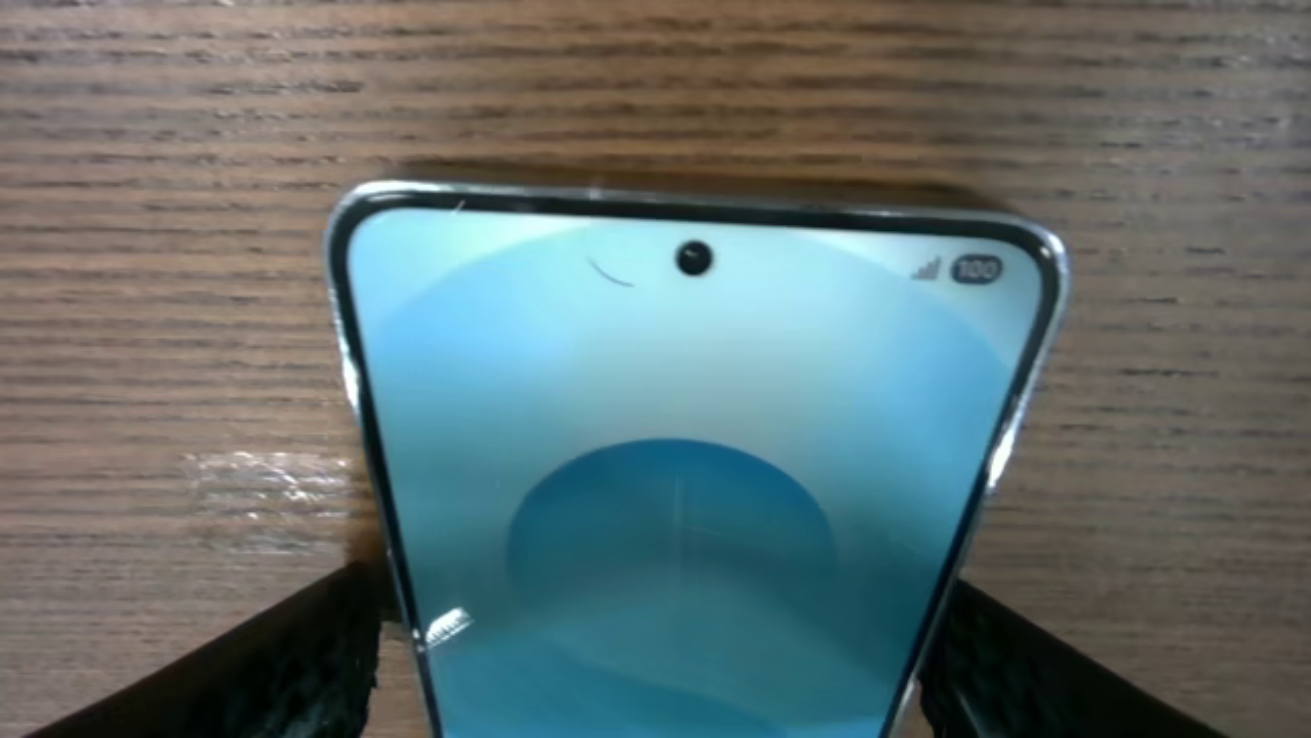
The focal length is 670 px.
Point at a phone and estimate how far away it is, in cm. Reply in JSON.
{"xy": [689, 388], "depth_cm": 7.0}
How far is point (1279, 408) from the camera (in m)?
0.08
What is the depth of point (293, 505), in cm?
9.1
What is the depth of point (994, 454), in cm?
7.3
